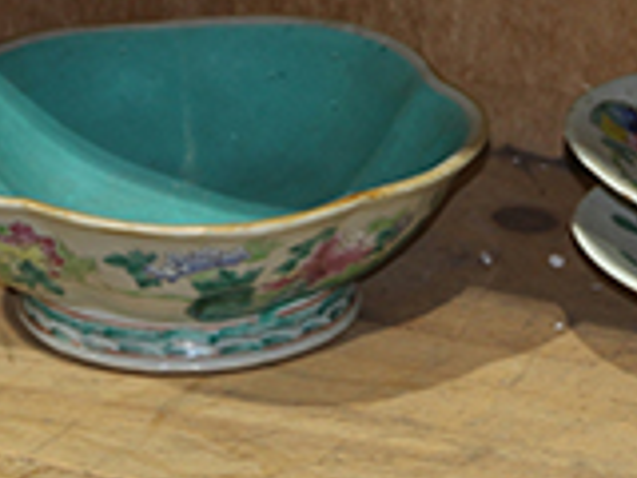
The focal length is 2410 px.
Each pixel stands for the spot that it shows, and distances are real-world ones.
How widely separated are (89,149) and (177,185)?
0.05 meters

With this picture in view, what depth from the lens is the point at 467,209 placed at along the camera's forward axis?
1.31 meters

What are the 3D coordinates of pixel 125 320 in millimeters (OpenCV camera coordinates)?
(-90, 38, 1131)

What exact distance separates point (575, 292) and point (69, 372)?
0.26m

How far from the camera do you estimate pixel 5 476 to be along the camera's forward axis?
1.04 metres

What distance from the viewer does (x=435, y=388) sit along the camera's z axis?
1122 mm

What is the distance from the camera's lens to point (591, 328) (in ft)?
3.86

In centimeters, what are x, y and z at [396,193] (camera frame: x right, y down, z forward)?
(3, -2, 106)

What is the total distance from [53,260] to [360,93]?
0.83 feet

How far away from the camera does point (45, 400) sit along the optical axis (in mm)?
1114

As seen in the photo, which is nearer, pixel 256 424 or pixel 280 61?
pixel 256 424

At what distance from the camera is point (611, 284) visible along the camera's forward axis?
123 centimetres

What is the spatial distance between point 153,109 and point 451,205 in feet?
0.56

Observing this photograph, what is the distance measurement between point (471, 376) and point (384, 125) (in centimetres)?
17

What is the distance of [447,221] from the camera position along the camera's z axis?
1.30 metres

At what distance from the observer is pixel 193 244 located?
1044mm

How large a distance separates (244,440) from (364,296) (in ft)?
0.55

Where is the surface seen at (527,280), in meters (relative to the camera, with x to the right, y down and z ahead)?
(0.11, 0.02, 1.23)

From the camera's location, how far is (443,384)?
1.13 m

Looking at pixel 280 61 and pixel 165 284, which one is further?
pixel 280 61
